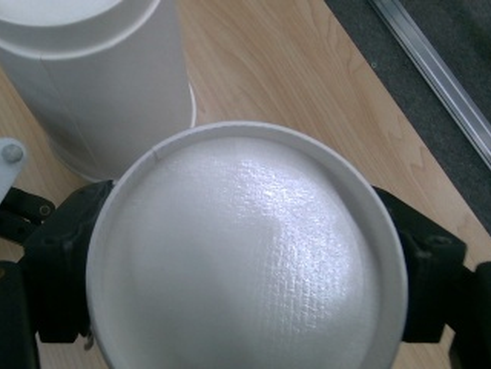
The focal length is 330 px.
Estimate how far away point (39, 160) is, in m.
0.331
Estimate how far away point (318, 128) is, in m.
0.348
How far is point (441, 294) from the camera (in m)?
0.071
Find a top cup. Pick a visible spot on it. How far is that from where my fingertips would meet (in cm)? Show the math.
Where the fingertips would meet: pixel (225, 203), depth ≈ 11.2 cm
Top cup: pixel (246, 249), depth ≈ 7.6 cm
Ahead = object depth − fingertip depth = 7.6 − 11.2 = -3.6 cm
Right of the fingertips ≈ 0.2 cm
Down from the fingertips ≈ 0.8 cm
Distance = √(ahead² + right² + down²) = √((-3.6)² + 0.2² + 0.8²) = 3.7 cm
